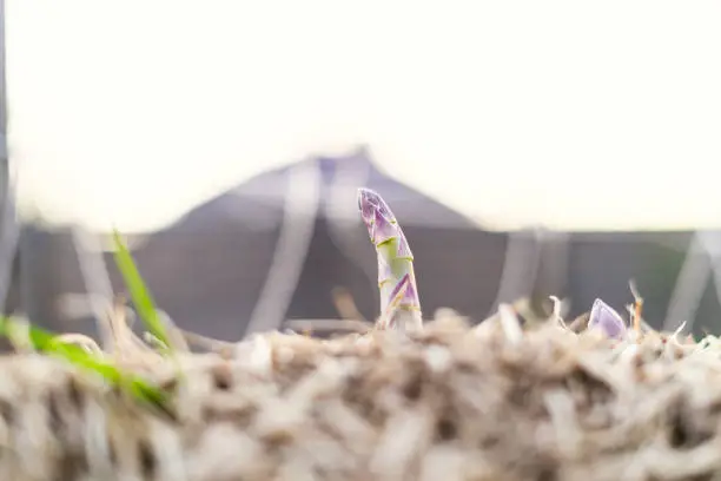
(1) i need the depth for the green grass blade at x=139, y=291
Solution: 35.6 centimetres.
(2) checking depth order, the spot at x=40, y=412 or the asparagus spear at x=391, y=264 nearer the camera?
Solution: The spot at x=40, y=412.
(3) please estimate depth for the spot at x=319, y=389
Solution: 31.8 centimetres.
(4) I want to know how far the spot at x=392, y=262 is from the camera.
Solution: 42.9 centimetres.
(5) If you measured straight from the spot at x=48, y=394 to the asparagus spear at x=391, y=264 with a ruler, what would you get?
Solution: 15.2 centimetres.
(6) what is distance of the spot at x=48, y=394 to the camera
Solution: 31.6 centimetres.
